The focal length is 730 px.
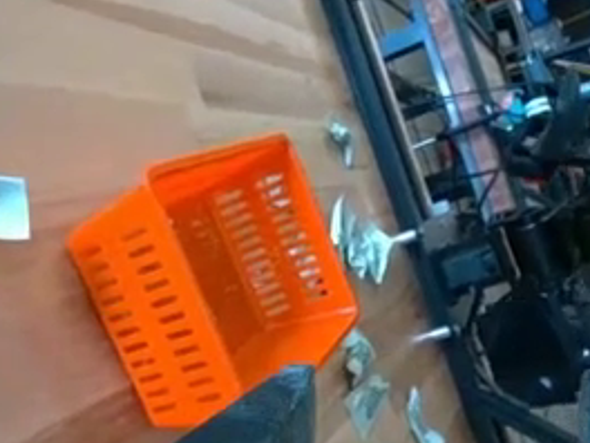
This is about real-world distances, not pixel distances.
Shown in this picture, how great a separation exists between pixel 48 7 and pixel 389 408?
371mm

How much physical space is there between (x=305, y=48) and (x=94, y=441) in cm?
46.3

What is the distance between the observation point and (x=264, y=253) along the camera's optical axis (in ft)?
1.382

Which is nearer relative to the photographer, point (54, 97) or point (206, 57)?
point (54, 97)

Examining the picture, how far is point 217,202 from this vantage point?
421 mm

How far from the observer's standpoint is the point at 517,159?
1.958 feet

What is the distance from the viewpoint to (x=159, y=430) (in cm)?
32.0

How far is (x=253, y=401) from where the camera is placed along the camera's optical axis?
0.299 feet

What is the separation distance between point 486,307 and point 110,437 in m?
0.561

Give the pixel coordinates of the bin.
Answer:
[208, 276]

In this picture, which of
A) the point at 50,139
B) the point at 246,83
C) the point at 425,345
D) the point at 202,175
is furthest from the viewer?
the point at 425,345

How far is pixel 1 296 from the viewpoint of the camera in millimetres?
273

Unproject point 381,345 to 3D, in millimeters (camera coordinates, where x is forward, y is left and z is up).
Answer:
(596, -73, -104)

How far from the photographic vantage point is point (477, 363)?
2.513 feet

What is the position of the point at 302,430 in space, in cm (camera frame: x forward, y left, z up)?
(9.6, -0.1, -2.8)

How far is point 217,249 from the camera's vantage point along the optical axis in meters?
0.415

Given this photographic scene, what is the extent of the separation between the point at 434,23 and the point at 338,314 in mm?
1485

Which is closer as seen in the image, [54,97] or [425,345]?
[54,97]
